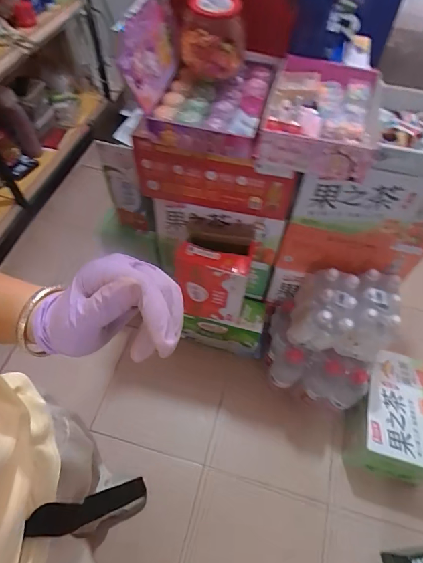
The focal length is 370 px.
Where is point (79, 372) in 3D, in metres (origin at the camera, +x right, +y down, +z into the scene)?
(-0.483, 0.333, 1.367)

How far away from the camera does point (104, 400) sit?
4.376 ft

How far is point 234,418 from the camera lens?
4.360 feet

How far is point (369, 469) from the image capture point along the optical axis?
117.7 centimetres

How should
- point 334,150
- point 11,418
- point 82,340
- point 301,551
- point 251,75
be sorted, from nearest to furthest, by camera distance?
point 82,340 < point 11,418 < point 334,150 < point 251,75 < point 301,551

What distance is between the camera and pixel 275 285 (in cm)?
127.3

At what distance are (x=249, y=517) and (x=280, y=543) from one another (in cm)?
10.7

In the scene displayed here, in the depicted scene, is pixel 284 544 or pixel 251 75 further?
pixel 284 544

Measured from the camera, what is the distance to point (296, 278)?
3.951 feet

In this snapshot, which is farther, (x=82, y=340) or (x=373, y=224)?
(x=373, y=224)

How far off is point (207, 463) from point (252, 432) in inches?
7.19

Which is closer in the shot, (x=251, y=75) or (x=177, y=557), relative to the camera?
(x=251, y=75)

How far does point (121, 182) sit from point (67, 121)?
4.760ft

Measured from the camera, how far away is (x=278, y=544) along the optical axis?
109.7cm

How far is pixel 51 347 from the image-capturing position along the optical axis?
28.3cm

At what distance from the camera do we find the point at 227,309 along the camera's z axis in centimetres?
119.3

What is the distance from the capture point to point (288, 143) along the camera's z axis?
0.79 metres

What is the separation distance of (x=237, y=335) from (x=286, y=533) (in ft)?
2.02

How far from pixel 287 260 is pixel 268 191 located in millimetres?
285

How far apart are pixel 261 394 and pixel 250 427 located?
4.72 inches

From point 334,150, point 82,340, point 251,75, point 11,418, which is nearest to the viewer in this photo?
point 82,340

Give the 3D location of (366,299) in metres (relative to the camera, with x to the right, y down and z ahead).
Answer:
(0.414, 0.049, 0.995)

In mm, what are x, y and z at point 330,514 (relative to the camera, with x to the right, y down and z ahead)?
(363, 712, 1137)
